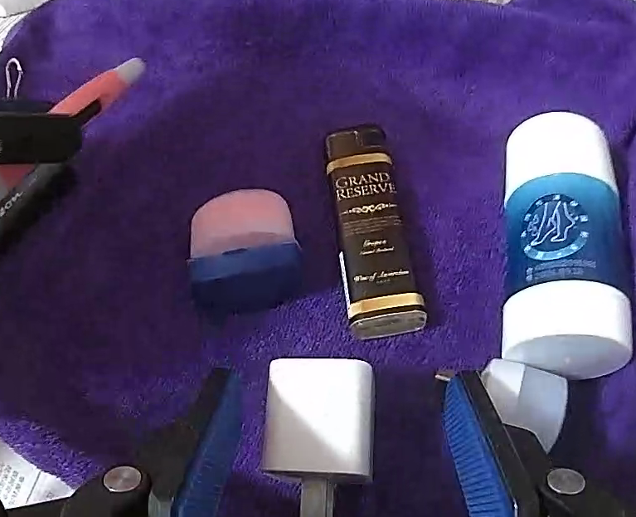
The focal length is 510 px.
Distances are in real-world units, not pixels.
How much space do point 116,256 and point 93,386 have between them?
0.051 m

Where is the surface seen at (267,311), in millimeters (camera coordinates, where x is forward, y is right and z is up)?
(161, -16, -17)

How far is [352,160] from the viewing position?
175 millimetres

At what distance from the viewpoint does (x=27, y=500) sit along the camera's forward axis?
0.143 meters

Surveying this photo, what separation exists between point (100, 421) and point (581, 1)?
0.238 meters

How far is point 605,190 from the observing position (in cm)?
12.6

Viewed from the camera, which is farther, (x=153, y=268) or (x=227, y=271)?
(x=153, y=268)

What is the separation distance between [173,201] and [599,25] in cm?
18.1

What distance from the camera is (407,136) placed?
0.625 ft

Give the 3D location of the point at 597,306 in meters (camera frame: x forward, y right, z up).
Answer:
(0.108, 0.066, -0.012)

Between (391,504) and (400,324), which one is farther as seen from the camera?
(400,324)

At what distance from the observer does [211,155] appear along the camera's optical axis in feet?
0.660

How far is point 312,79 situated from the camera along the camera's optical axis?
21.4 centimetres

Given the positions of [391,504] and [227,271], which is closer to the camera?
[391,504]

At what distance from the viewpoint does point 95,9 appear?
24.6 cm

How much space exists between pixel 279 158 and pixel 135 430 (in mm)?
112

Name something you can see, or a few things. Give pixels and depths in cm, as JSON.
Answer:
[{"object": "white plug adapter", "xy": [320, 420], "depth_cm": 11.5}, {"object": "brown lighter", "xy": [374, 231], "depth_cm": 15.9}]

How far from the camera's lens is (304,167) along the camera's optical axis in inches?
7.48
